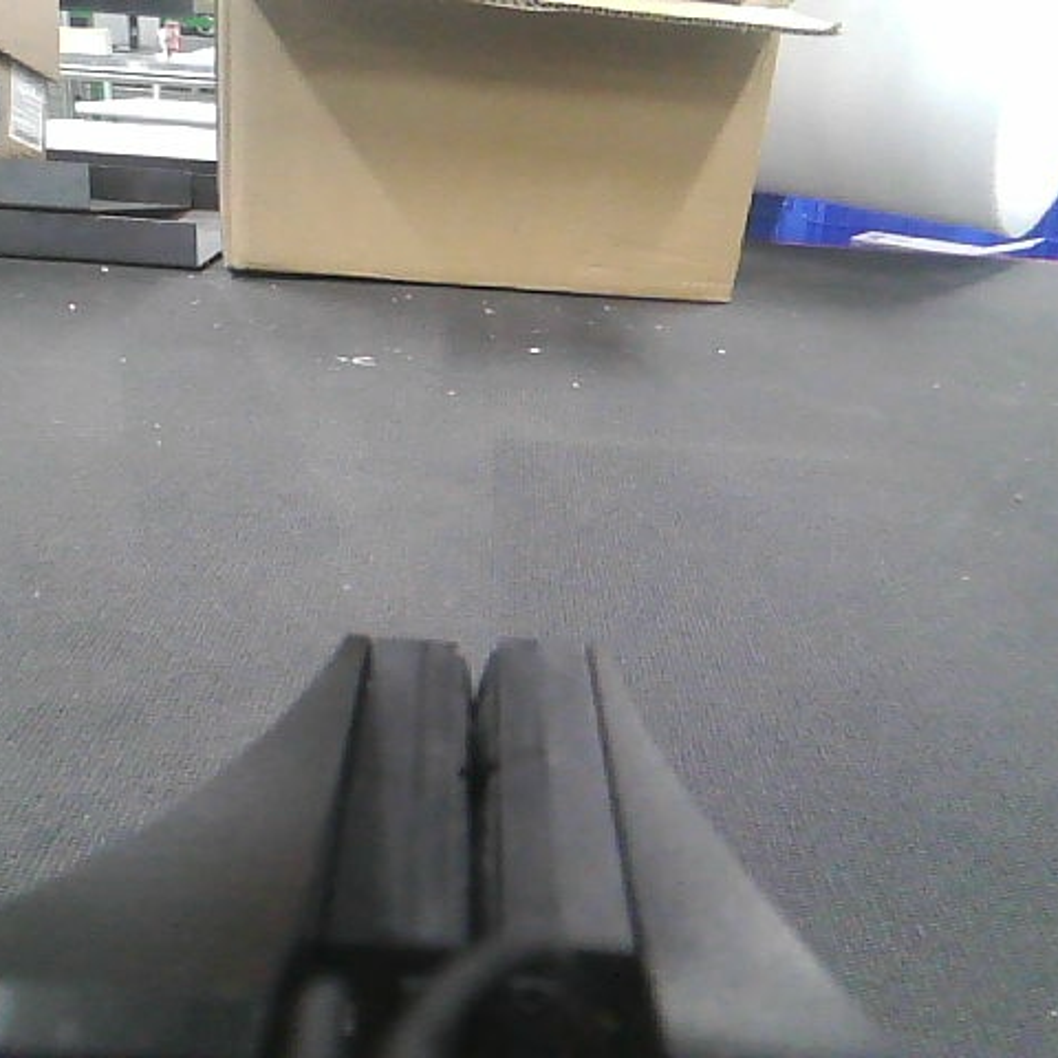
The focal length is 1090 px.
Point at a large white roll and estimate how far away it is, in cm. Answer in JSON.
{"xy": [942, 111], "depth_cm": 99.2}
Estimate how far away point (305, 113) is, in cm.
86.1
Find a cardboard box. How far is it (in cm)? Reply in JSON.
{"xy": [554, 144], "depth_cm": 88.9}
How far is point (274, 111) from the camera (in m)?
0.857
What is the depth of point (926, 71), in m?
0.985
